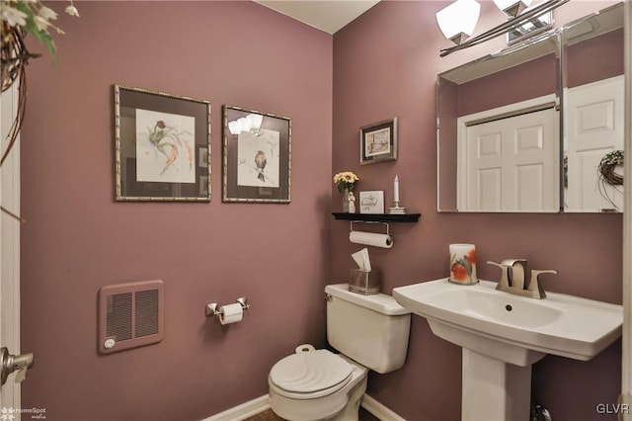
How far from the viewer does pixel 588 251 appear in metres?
1.11

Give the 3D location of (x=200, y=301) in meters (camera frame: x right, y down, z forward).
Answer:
(-0.63, 0.50, 1.71)

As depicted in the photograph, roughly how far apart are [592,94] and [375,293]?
1.31 m

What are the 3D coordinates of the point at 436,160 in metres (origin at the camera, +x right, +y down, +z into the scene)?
(0.61, -0.25, 1.57)

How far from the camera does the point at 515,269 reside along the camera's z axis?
1236 millimetres

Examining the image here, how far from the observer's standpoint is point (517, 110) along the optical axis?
1303 millimetres

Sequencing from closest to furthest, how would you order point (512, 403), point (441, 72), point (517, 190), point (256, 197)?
point (512, 403), point (517, 190), point (441, 72), point (256, 197)

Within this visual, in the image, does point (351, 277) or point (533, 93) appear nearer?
point (533, 93)

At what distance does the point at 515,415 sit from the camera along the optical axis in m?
1.10

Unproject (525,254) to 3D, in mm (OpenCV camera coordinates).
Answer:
(859, 180, 1270)

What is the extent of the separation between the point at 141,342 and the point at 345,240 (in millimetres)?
1291

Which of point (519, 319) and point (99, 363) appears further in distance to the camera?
point (99, 363)

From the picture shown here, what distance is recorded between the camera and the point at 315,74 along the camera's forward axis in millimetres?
2158

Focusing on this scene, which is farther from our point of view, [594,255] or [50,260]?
[50,260]

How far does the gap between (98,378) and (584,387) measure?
2002mm

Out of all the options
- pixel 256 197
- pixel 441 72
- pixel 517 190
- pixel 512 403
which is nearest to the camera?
pixel 512 403

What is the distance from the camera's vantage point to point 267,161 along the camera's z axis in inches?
76.1

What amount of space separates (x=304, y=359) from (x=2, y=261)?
1423 millimetres

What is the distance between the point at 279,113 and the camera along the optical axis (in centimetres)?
199

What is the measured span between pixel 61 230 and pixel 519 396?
6.40 ft

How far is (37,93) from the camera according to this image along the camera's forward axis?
130cm

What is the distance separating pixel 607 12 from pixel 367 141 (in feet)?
3.73

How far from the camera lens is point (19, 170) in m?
1.25
